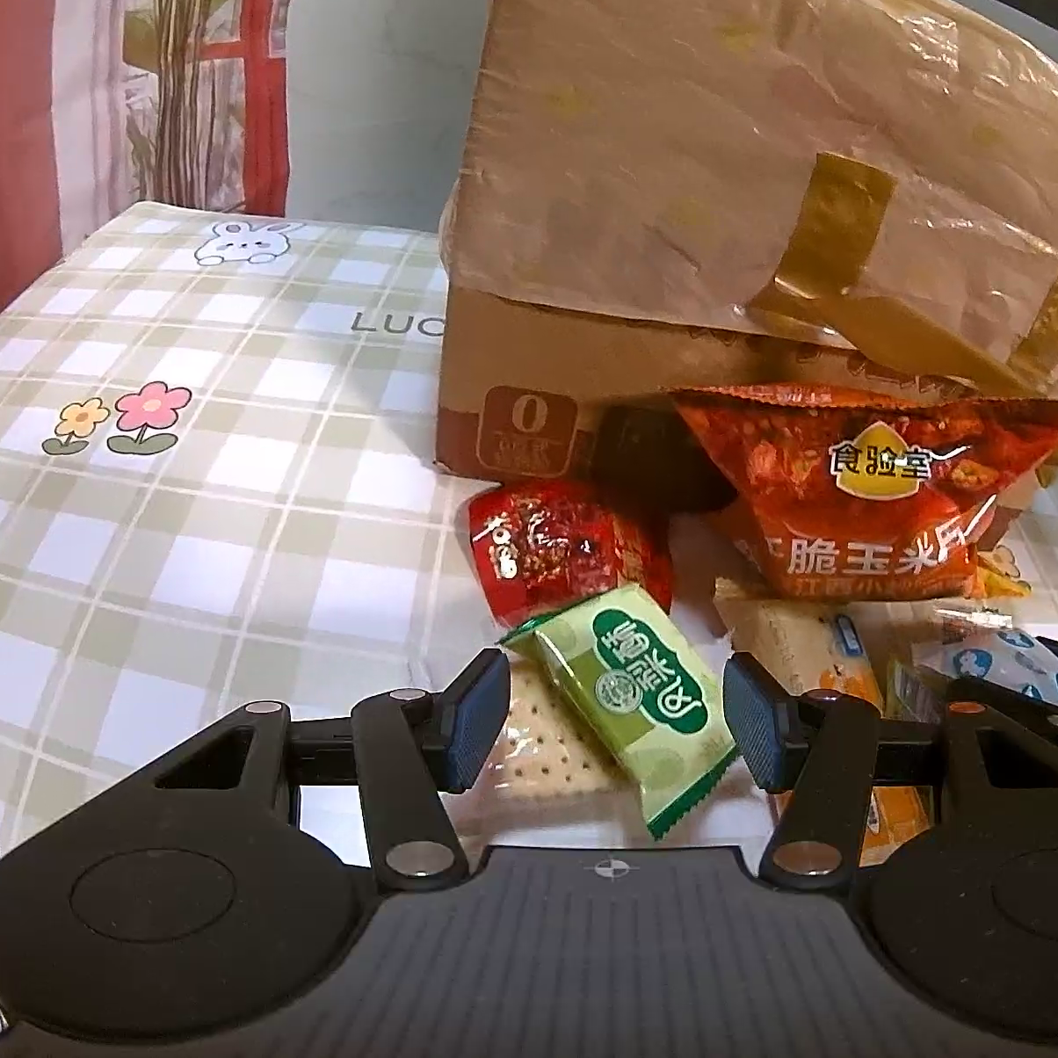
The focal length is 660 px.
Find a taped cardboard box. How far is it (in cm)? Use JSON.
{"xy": [735, 135], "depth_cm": 16.5}
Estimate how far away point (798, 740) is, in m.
0.096
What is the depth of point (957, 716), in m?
0.089
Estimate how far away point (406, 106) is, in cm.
98.3
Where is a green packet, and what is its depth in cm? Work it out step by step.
Pixel: (613, 651)
Edge pixels: (567, 608), (710, 790)
Size in the image = √((710 − 567)² + (790 − 608)²) = 231 px
Real size ≈ 6.6 cm
Distance from the camera = focal length × real size ÷ size in the image = 660 × 6.6 ÷ 231 = 18.9 cm
